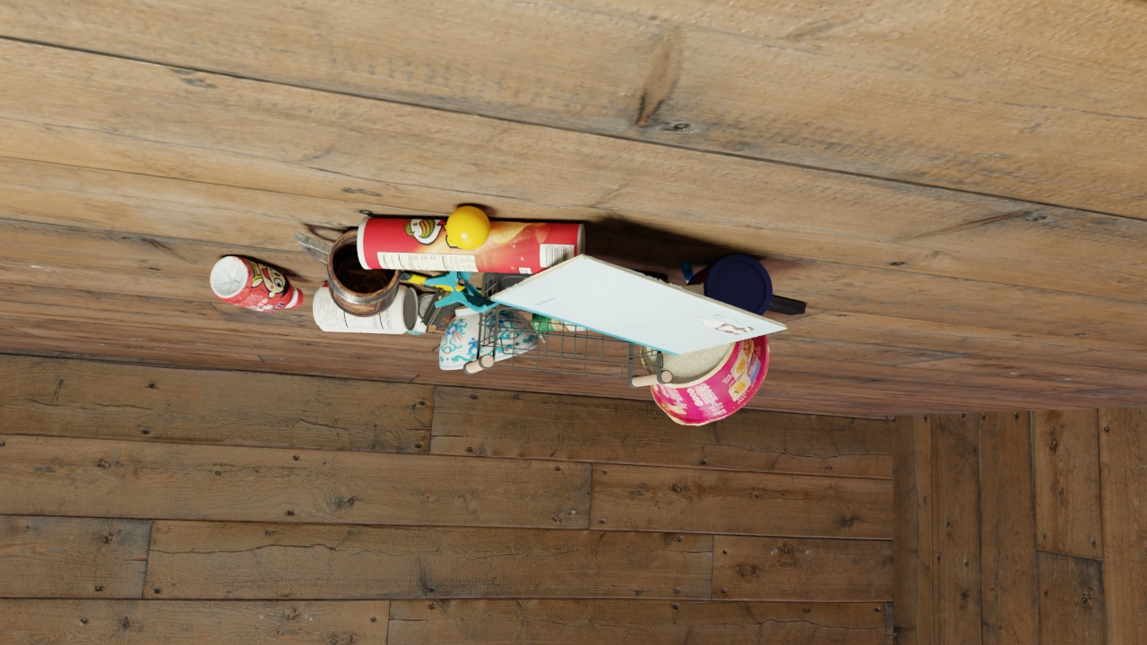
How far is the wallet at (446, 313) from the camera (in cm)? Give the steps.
Edges: (425, 332), (469, 308)
Actual span parallel to the image plane ≈ 7.2 cm
Apparent span = √((469 − 425)² + (332 − 308)²) = 50 px
Focal length ≈ 820 px
Depth = focal length × actual span ÷ apparent span = 820 × 7.2 ÷ 50 = 118.1 cm
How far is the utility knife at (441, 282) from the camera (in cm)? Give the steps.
Edges: (400, 280), (469, 281)
Actual span parallel to the image plane ≈ 9.4 cm
Apparent span = √((469 − 400)² + (281 − 280)²) = 69 px
Depth = focal length × actual span ÷ apparent span = 820 × 9.4 ÷ 69 = 111.7 cm
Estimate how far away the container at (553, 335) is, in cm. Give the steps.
Edges: (467, 360), (677, 377)
Actual span parallel to the image plane ≈ 26.4 cm
Apparent span = √((677 − 467)² + (377 − 360)²) = 211 px
Depth = focal length × actual span ÷ apparent span = 820 × 26.4 ÷ 211 = 102.6 cm
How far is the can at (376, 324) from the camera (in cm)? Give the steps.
Edges: (312, 308), (417, 311)
Actual span parallel to the image plane ≈ 14.8 cm
Apparent span = √((417 − 312)² + (311 − 308)²) = 105 px
Depth = focal length × actual span ÷ apparent span = 820 × 14.8 ÷ 105 = 115.6 cm
